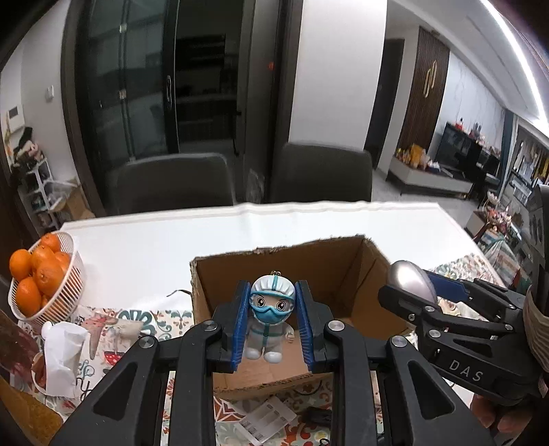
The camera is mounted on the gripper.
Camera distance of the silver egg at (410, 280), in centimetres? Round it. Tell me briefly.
From the viewpoint of this photo, the silver egg at (410, 280) is 13 cm away.
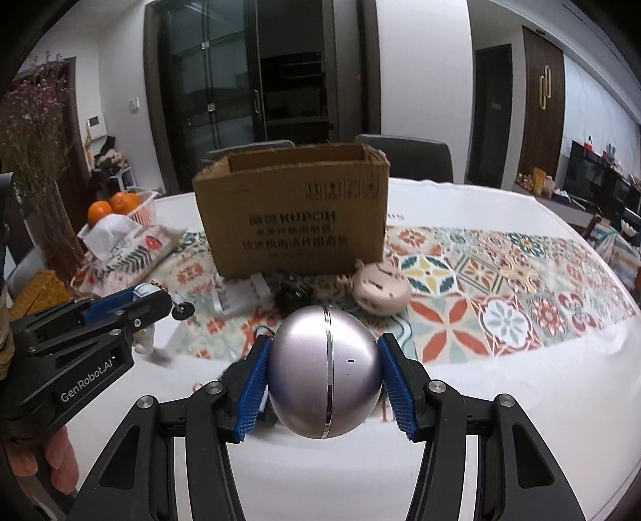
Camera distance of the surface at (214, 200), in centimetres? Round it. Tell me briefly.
From the viewpoint of this photo, the surface at (214, 200) is 26 cm away.
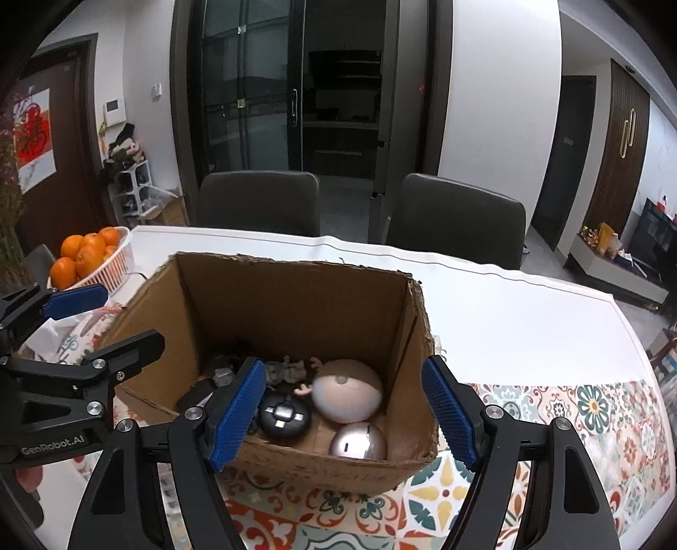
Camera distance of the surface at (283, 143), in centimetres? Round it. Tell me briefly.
From the viewpoint of this photo, the surface at (283, 143) is 126 cm away.
